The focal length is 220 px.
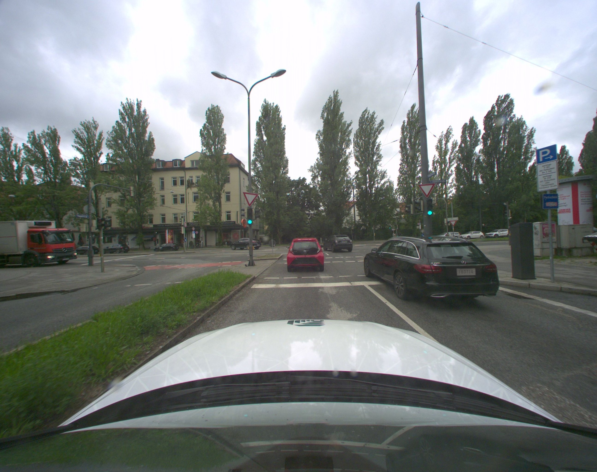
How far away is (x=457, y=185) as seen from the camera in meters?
52.5

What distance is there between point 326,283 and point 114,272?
1194 cm

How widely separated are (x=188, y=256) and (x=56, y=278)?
11314 millimetres

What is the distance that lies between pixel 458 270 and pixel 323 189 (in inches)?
1451

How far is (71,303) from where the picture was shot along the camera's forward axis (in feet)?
19.2

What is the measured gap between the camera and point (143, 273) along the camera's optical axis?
1136 cm

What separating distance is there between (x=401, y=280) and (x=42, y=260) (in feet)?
86.3

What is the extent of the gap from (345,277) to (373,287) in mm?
1845

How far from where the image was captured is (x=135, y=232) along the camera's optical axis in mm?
50829

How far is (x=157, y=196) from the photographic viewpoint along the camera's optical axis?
5129cm

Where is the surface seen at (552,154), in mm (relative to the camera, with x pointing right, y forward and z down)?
(6862, 6135, -2168)

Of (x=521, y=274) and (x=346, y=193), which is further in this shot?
(x=346, y=193)

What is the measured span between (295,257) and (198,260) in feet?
36.7

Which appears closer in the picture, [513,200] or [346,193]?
[346,193]

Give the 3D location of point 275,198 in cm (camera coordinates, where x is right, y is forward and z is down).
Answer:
(-496, 4086, -653)

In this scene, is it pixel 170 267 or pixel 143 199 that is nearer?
pixel 170 267

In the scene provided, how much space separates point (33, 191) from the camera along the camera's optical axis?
42338 millimetres

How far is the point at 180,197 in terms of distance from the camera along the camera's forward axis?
2023 inches

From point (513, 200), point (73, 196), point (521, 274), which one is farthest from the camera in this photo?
point (513, 200)

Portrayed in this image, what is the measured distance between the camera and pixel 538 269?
793cm

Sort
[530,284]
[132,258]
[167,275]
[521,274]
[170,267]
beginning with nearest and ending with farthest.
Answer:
[530,284] → [521,274] → [167,275] → [170,267] → [132,258]

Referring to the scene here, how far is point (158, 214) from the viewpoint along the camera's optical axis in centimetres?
5124

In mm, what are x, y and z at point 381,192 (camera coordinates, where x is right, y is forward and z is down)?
(16363, 46293, -8639)
